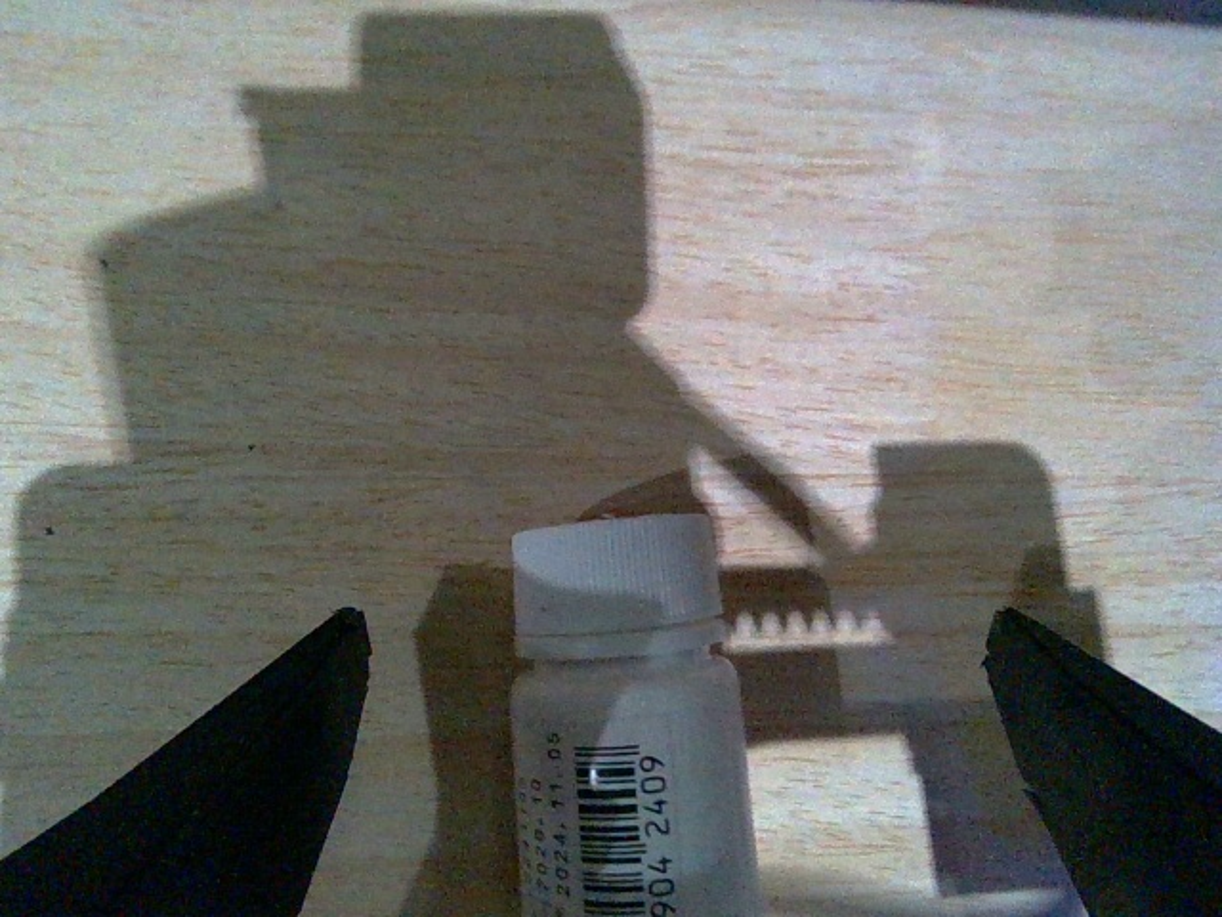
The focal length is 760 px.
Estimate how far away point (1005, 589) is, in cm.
11.9
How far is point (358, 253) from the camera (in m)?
0.121
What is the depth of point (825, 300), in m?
0.125
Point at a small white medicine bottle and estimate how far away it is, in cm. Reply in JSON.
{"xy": [631, 749], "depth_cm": 8.3}
